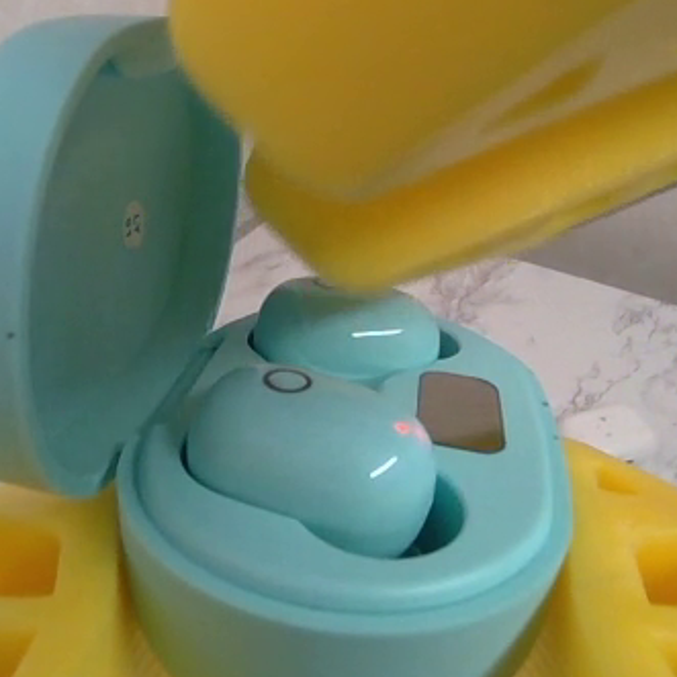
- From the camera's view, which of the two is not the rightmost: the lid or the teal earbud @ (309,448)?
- The lid.
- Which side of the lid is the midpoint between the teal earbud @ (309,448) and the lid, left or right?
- Right.
